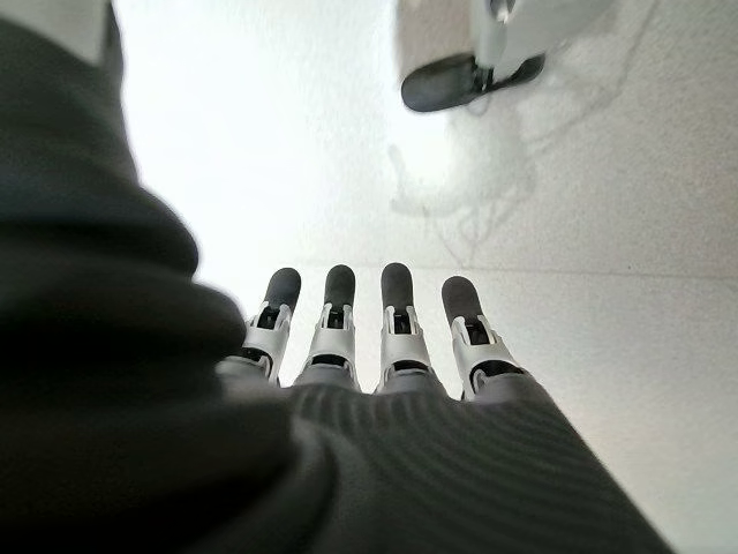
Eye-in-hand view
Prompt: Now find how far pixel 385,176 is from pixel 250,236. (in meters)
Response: 0.290

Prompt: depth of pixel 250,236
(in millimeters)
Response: 683

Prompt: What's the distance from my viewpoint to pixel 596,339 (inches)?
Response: 23.0

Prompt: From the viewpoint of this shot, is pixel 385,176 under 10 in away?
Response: Nope.

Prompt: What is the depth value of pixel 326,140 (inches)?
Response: 22.6

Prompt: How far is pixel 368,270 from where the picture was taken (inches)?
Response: 25.9

